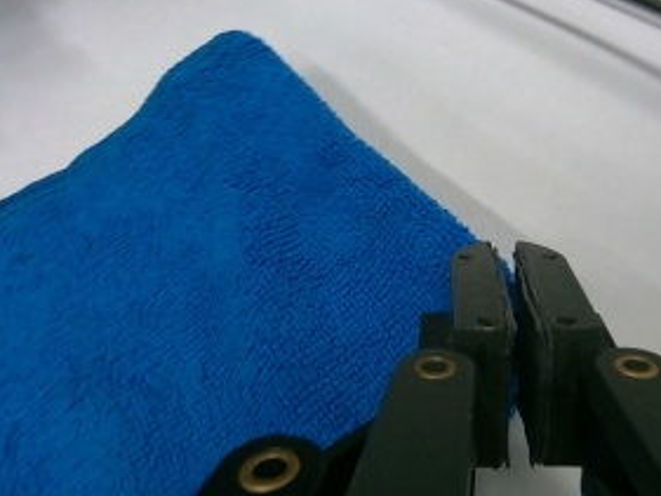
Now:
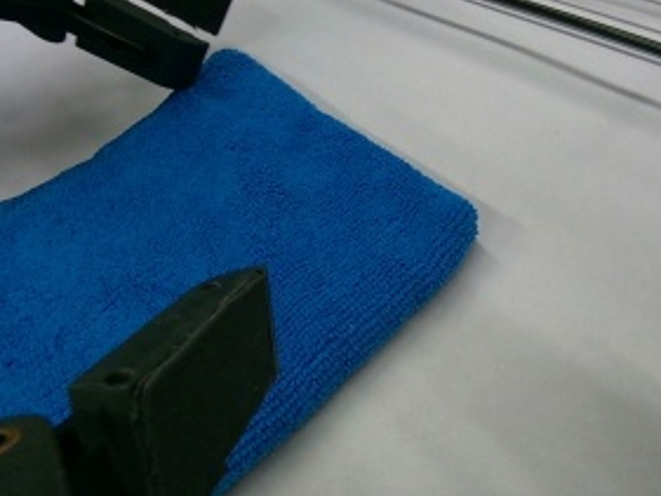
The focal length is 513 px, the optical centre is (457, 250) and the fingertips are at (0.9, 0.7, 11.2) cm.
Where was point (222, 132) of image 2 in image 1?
[222, 157]
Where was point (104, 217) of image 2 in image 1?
[78, 260]
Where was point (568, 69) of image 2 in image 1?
out of view
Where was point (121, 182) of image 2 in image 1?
[101, 209]
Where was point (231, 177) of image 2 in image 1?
[232, 230]
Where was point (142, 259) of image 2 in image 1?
[121, 335]
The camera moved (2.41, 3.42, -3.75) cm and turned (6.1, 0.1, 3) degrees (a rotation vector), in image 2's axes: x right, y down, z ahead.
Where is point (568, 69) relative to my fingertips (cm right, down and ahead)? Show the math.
Match in image 1: out of view, so can't triangulate
Depth by eye ~ 20.7 cm
Right of the camera = (x - centre x) * depth / focal length = (568 - 457) * 20.7 / 513 = 4.5 cm
Down from the camera = (y - centre y) * depth / focal length = (69 - 250) * 20.7 / 513 = -7.3 cm
From the fingertips = (right, down, depth) - fingertips = (4.5, -7.3, 20.7) - (0.9, 0.7, 11.2) = (3.6, -8.0, 9.5) cm
Would the fingertips close on that exact spot? no
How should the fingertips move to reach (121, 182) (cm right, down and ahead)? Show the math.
Match in image 1: (101, 209)
Lens distortion: small
Corrected for the turn = (101, 209) rotated by (-6.1, -0.1, -3) degrees = (100, 282)
Shift in y = 282 - 182 = 100 px
Pixels from centre = 282 - 250 = 32 px
Depth = (focal length * move down - pixels from centre * move ahead) / shift = (513 * 3.42 - 32 * (-3.75)) / 100 = (1754.46 - (-120)) / 100 = 1874.46 / 100 = 18.7 cm
Right of the camera ~ -12.4 cm
Down from the camera ~ -2.5 cm
From the fingertips = (right, down, depth) - fingertips = (-12.4, -2.5, 18.7) - (0.9, 0.7, 11.2) = (-13.3, -3.2, 7.5) cm
Would the fingertips close on that exact spot? no
